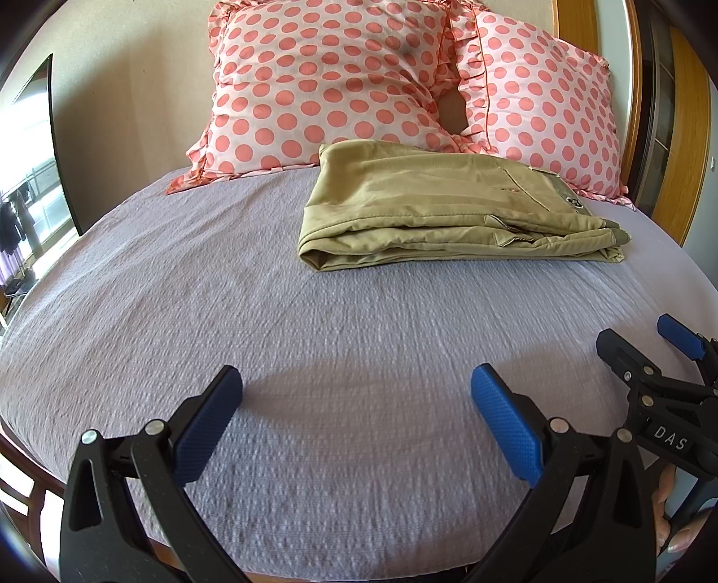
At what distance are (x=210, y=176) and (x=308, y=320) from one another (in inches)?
13.86

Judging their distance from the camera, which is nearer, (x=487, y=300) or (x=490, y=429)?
(x=490, y=429)

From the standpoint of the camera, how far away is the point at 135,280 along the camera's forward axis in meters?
0.17

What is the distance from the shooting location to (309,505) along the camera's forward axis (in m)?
0.08

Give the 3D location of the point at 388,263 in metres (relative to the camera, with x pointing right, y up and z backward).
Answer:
(0.020, 0.020, -0.181)

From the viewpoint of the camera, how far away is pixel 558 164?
13.78 inches

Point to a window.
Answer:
(27, 179)

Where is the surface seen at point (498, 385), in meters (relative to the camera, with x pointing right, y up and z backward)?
(0.051, -0.034, -0.088)

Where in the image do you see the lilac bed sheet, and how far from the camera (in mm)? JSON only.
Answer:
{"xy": [269, 340], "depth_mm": 134}

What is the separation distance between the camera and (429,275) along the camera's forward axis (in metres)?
0.17

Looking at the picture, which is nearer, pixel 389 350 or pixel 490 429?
pixel 490 429

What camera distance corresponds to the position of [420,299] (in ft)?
0.52

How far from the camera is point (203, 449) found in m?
0.07

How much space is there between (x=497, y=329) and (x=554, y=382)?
0.04 m

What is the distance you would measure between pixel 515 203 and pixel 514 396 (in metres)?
0.20

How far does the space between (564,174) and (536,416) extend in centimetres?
50.2

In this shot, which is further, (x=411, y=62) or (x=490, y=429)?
(x=411, y=62)

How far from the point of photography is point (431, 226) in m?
0.17

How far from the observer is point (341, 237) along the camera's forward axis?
0.17 metres
